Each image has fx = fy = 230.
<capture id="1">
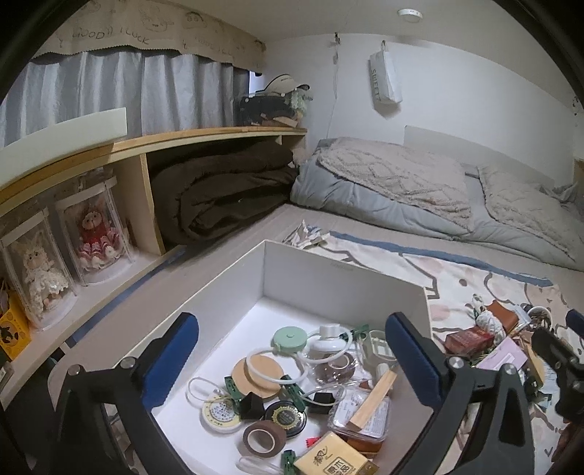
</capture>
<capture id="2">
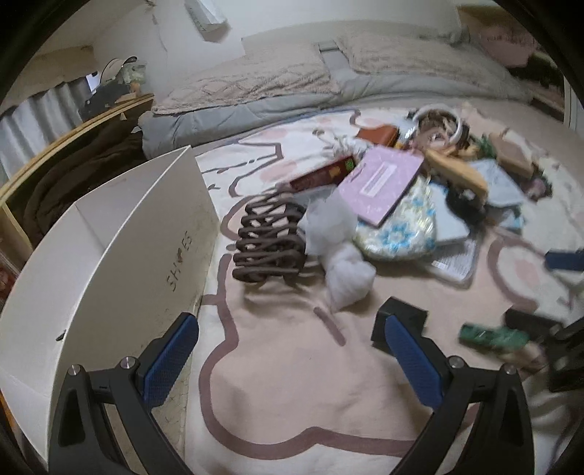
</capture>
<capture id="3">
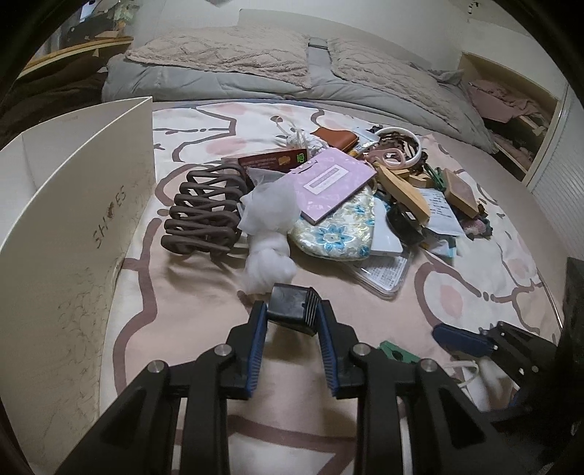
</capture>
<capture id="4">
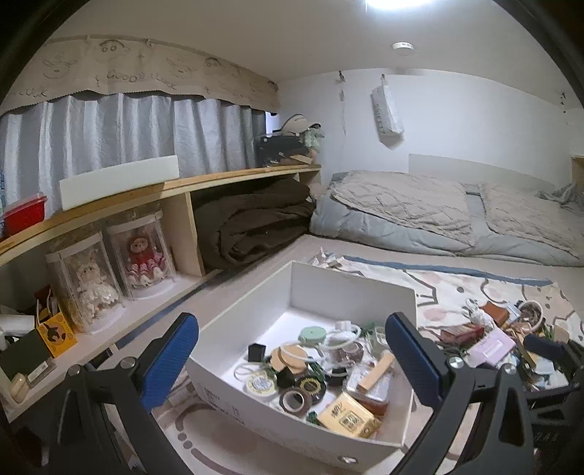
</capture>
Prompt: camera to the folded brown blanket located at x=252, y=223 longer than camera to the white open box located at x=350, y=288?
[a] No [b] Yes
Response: b

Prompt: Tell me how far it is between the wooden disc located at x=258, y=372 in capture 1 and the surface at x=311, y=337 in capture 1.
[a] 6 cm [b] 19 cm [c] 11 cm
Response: c

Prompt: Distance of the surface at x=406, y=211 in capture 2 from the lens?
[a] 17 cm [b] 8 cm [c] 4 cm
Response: a

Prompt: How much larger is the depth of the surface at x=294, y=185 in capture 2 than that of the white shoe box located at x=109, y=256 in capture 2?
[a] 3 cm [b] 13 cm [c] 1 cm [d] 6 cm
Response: b

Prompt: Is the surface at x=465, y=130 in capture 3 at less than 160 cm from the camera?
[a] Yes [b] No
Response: a

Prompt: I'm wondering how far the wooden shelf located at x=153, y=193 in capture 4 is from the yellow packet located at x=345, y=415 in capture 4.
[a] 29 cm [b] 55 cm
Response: b

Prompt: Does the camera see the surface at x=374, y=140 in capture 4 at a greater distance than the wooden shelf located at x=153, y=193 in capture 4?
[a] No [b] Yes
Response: b

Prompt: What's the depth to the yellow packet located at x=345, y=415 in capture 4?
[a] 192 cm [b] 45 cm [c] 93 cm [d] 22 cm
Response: d

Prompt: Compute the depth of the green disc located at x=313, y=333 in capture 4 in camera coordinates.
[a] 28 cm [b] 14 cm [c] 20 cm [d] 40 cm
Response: d

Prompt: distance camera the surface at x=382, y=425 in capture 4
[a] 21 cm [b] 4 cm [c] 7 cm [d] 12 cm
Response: a

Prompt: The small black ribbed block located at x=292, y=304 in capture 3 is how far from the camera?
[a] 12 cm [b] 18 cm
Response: a

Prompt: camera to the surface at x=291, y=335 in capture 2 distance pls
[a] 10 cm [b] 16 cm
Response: b

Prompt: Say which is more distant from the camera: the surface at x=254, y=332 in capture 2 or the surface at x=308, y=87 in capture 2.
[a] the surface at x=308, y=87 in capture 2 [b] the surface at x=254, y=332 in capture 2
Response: a

